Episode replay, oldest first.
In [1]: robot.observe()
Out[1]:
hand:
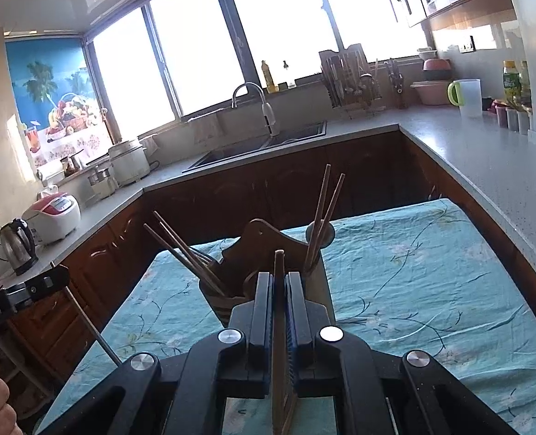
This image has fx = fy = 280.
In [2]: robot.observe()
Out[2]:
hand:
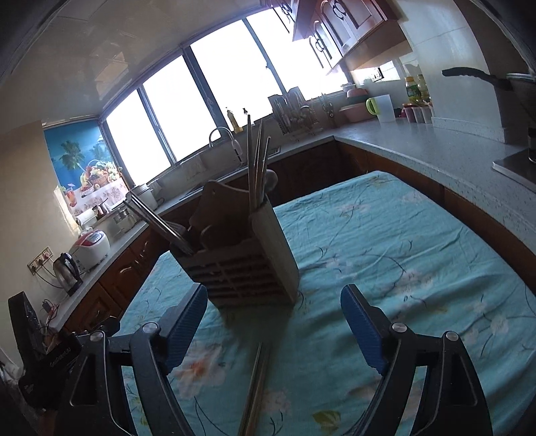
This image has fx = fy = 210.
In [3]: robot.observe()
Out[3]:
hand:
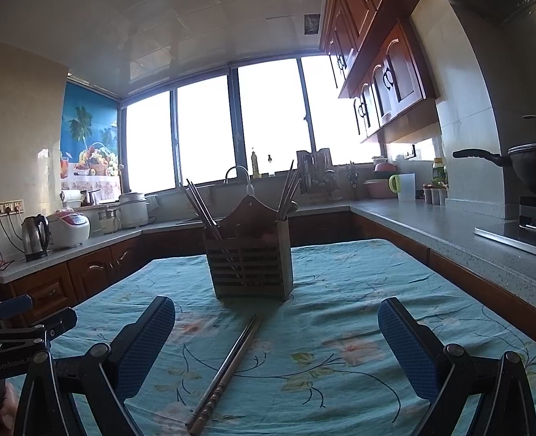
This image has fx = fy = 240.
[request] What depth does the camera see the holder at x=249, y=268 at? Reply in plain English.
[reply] From the lens, the holder at x=249, y=268 is about 42.2 cm away.
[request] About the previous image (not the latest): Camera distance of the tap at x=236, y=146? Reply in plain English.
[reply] The estimated depth of the tap at x=236, y=146 from the camera is 155.5 cm.
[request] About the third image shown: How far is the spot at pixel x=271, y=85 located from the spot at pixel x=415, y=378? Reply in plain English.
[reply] The distance of the spot at pixel x=271, y=85 from the spot at pixel x=415, y=378 is about 244.8 cm.
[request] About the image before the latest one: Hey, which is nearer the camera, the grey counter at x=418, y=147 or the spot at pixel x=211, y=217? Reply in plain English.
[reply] Of the grey counter at x=418, y=147 and the spot at pixel x=211, y=217, the shallower in depth is the spot at pixel x=211, y=217.
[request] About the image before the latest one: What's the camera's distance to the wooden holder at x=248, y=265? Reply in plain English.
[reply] The camera sees the wooden holder at x=248, y=265 at a depth of 24.9 cm.
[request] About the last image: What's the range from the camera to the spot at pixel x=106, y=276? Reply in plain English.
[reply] Relative to the camera, the spot at pixel x=106, y=276 sits at a depth of 118.5 cm.
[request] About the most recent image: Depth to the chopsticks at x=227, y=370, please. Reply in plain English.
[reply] The z-distance from the camera to the chopsticks at x=227, y=370 is 23.2 cm.
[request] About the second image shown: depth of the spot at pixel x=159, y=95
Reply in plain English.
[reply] In camera coordinates, the spot at pixel x=159, y=95 has a depth of 160.0 cm.
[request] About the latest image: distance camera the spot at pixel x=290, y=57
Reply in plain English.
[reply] From the look of it, the spot at pixel x=290, y=57 is 202.7 cm from the camera.
